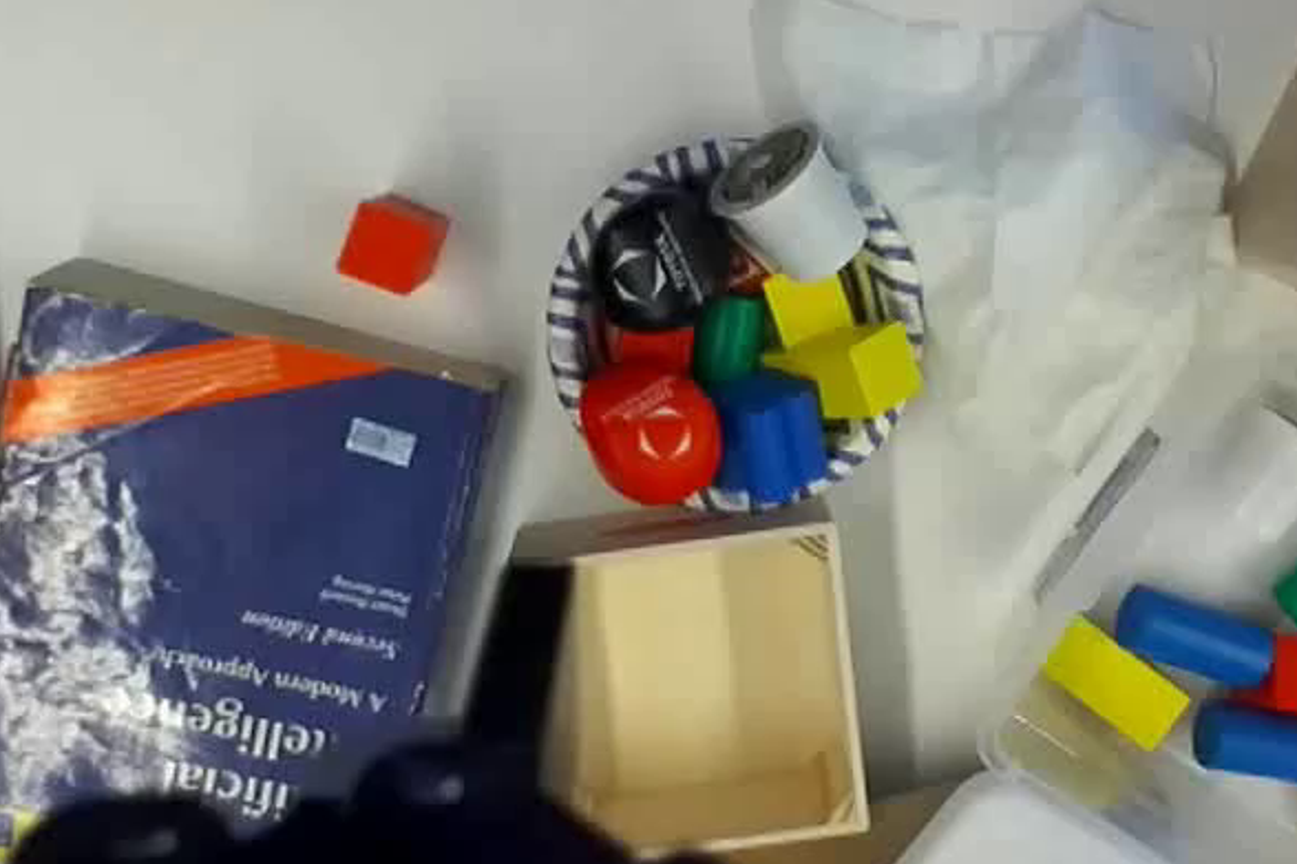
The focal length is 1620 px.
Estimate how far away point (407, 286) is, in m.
0.619
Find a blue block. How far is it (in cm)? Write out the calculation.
Location: (1180, 635)
Edges: (1116, 615), (1270, 664)
Size in the image = sqrt((1270 - 1116)^2 + (664 - 615)^2) = 162 px
True size ≈ 6.7 cm
Distance = focal length * true size / size in the image = 1620 * 6.7 / 162 = 67.0 cm
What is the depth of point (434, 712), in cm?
68.8
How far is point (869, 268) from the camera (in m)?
0.652
